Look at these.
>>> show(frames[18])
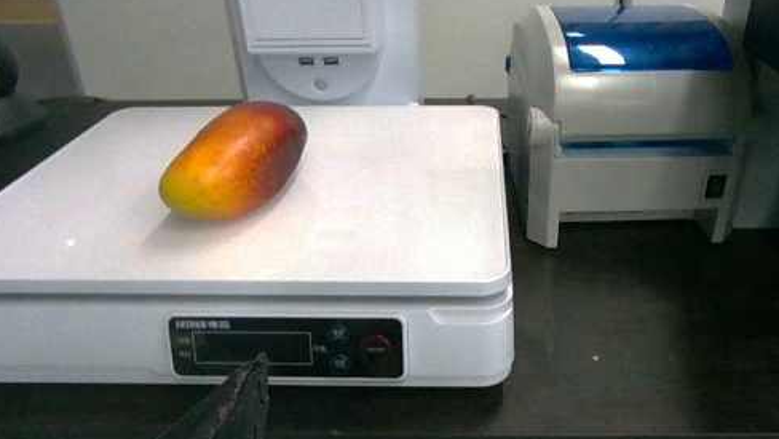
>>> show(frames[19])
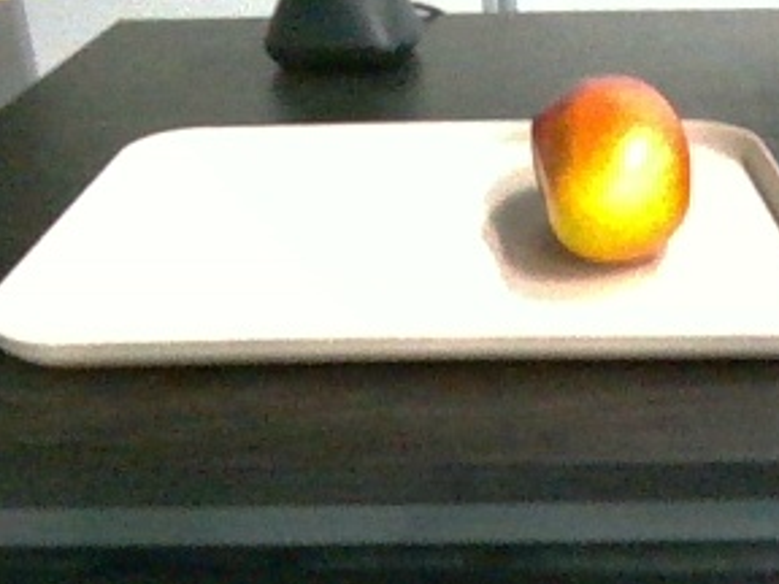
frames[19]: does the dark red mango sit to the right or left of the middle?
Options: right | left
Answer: right
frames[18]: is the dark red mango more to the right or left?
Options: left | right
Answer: left
